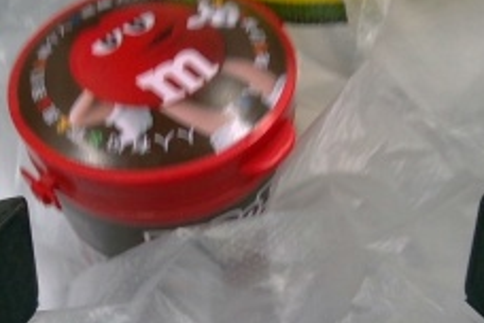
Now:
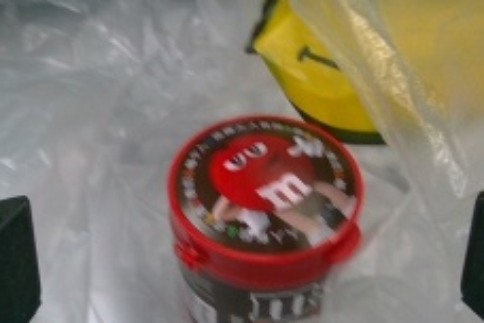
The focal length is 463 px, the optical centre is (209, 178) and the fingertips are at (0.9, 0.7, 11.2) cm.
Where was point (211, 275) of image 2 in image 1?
[80, 209]
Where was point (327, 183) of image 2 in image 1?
[244, 60]
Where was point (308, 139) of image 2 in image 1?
[219, 4]
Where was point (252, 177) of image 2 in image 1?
[130, 61]
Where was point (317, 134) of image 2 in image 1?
out of view
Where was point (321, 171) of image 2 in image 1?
[235, 44]
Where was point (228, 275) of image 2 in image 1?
[101, 207]
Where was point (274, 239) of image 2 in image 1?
[159, 144]
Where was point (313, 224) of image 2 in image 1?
[220, 118]
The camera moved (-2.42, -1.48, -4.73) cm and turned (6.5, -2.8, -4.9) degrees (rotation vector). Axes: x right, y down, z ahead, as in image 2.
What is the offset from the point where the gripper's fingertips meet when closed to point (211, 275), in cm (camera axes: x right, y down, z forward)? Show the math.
Match in image 1: (80, 209)
Lens distortion: small
With the camera's turn undone = (80, 209) rotated by (-6.5, 2.8, 4.9) degrees = (98, 251)
Disparity in x = 98 - 211 = -113 px
Pixels from centre = 98 - 209 = -111 px
Depth = (focal length * move right - pixels from centre * move ahead) / disparity = (463 * (-2.42) - (-111) * (-4.73)) / (-113) = (-1120.46 - 525.03) / (-113) = -1645.49 / (-113) = 14.6 cm
Right of the camera = (x - centre x) * depth / focal length = (211 - 209) * 14.6 / 463 = 0.1 cm
Down from the camera = (y - centre y) * depth / focal length = (275 - 178) * 14.6 / 463 = 3.1 cm
From the fingertips = (right, down, depth) - fingertips = (0.1, 3.1, 14.6) - (0.9, 0.7, 11.2) = (-0.8, 2.4, 3.4) cm
If I closed now, would that point be between the fingertips? no
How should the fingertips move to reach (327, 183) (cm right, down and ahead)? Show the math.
Match in image 1: (244, 60)
Lens distortion: small
With the camera's turn undone = (244, 60) rotated by (-6.5, 2.8, 4.9) degrees = (273, 118)
Disparity in y = 118 - 183 = -65 px
Pixels from centre = 118 - 178 = -60 px
Depth = (focal length * move down - pixels from centre * move ahead) / disparity = (463 * (-1.48) - (-60) * (-4.73)) / (-65) = (-685.24 - 283.8) / (-65) = -969.04 / (-65) = 14.9 cm
Right of the camera = (x - centre x) * depth / focal length = (327 - 209) * 14.9 / 463 = 3.8 cm
Down from the camera = (y - centre y) * depth / focal length = (183 - 178) * 14.9 / 463 = 0.2 cm
From the fingertips = (right, down, depth) - fingertips = (3.8, 0.2, 14.9) - (0.9, 0.7, 11.2) = (2.9, -0.5, 3.7) cm
If I closed now, would that point be between the fingertips? no
